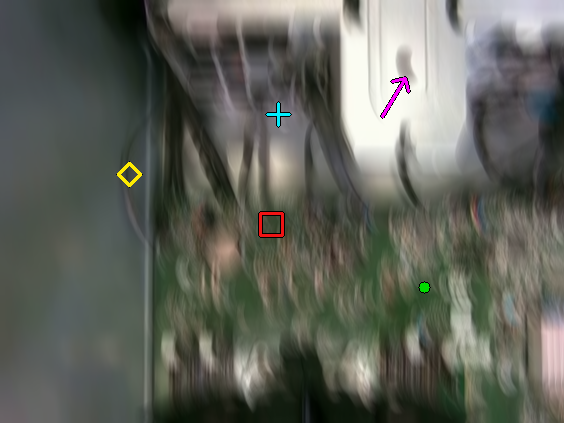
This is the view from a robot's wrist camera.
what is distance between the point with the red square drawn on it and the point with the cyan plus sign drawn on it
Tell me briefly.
Close to 7.1 centimetres.
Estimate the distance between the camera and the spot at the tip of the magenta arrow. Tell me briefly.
13.1 centimetres or so.
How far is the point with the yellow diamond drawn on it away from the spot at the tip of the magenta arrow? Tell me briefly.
Roughly 13.4 centimetres in a straight line.
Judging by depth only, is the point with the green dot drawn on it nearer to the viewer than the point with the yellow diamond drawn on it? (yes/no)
no
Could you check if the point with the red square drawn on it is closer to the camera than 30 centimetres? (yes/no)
yes
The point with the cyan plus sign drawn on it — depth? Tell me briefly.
I'd estimate 22.1 centimetres.
